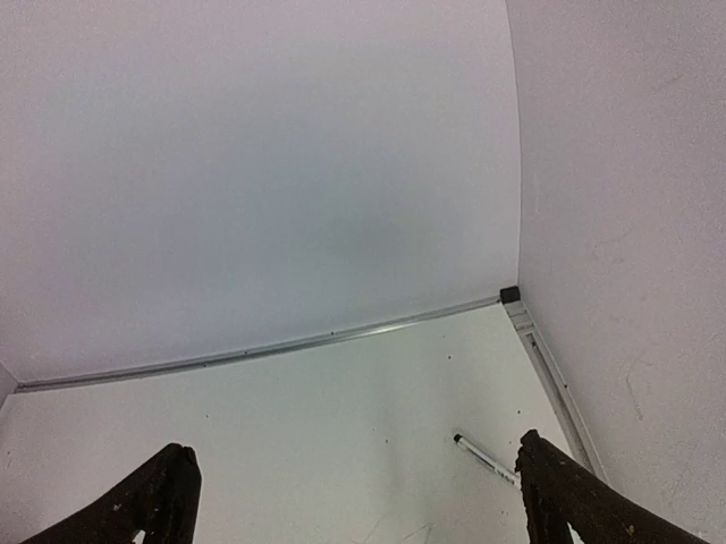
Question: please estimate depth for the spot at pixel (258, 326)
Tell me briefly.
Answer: It's 61.0 centimeters away.

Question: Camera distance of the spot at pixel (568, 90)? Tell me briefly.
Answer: Roughly 28.3 centimeters.

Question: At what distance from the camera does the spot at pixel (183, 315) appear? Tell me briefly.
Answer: Maybe 58.9 centimeters.

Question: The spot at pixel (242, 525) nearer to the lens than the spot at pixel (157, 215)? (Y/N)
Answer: Y

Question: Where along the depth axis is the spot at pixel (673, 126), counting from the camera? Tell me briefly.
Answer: It's roughly 17.2 centimeters from the lens.

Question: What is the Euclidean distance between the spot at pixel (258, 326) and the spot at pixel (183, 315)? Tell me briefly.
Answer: I get 12.5 centimeters.

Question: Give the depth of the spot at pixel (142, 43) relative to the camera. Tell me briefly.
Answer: I'd estimate 33.6 centimeters.

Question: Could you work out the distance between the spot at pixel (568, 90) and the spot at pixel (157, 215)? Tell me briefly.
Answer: They're about 49.9 centimeters apart.

